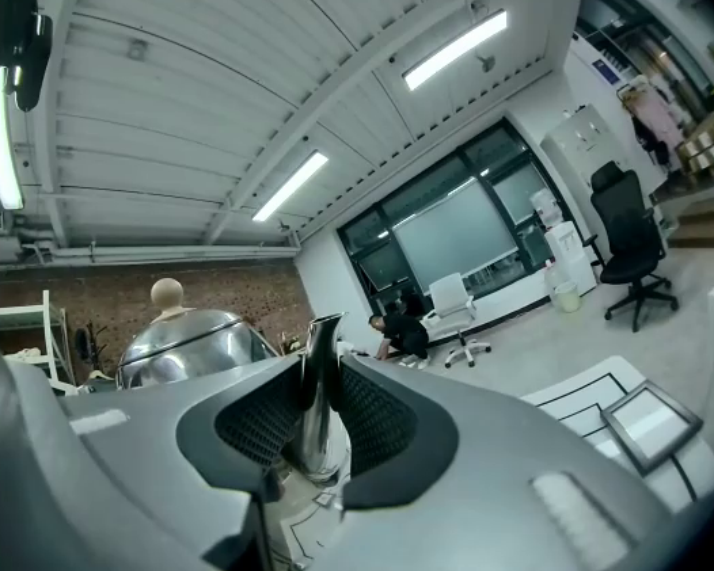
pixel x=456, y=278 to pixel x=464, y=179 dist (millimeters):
1727
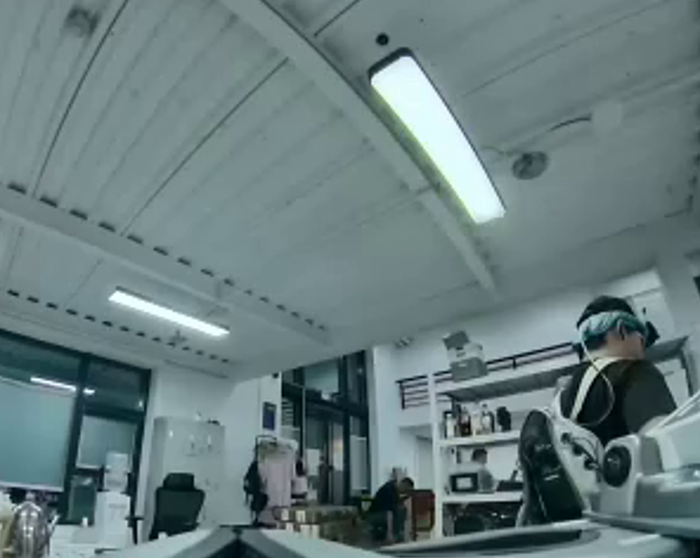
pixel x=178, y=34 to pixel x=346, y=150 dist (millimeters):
1076
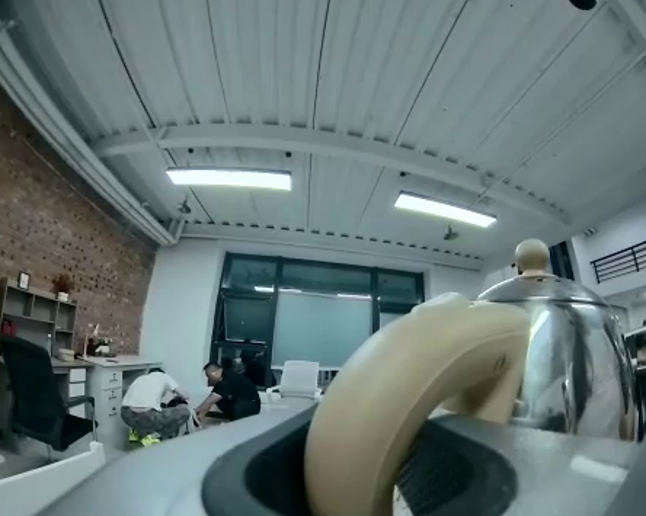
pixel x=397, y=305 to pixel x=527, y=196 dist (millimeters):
2634
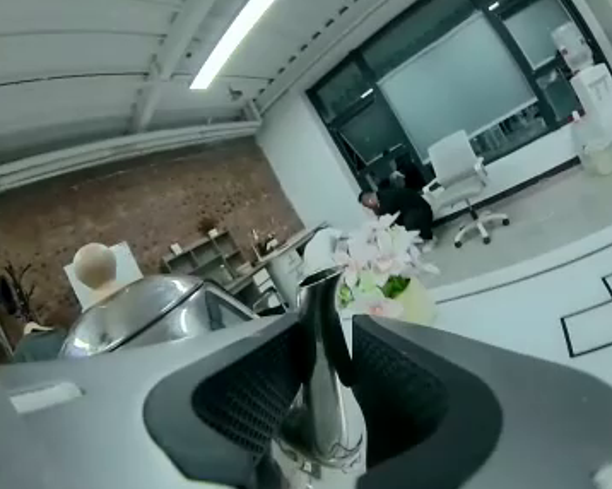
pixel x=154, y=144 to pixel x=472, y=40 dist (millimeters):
3915
